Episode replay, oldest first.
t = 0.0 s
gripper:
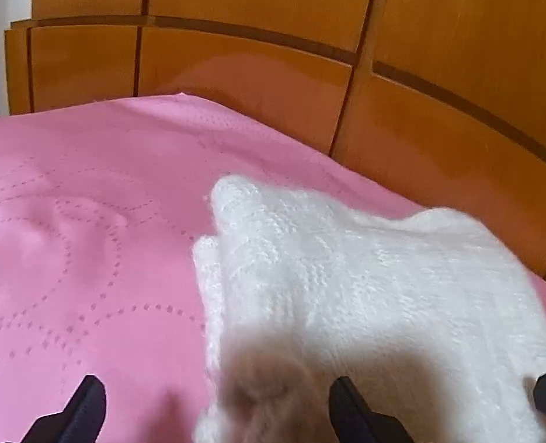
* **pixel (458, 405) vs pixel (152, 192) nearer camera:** pixel (458, 405)
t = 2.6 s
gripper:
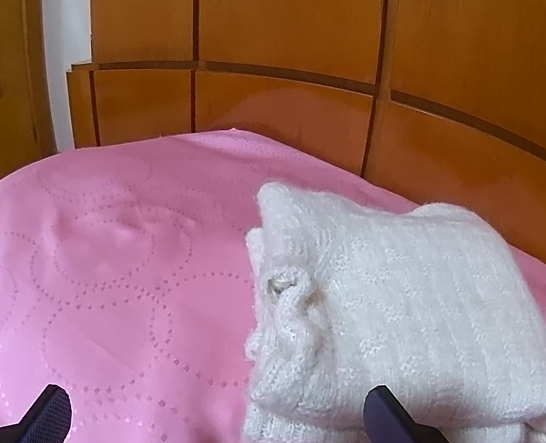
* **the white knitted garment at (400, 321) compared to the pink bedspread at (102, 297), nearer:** white knitted garment
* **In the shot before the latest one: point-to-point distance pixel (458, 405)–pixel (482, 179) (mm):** 412
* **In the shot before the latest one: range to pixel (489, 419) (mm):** 110
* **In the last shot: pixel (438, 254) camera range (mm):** 217
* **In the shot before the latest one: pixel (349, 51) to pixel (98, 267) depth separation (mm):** 218
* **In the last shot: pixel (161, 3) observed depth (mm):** 585
